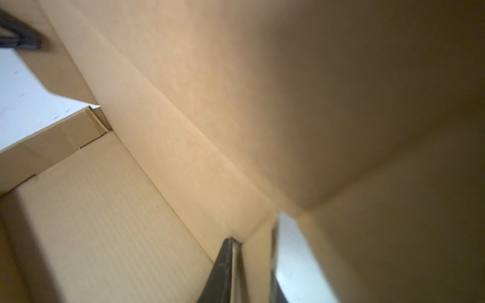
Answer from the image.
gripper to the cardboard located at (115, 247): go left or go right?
Left.
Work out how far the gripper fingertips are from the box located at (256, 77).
About 85 millimetres.
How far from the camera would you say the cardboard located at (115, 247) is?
About 202 millimetres.
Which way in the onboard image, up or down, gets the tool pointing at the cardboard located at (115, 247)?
Down.
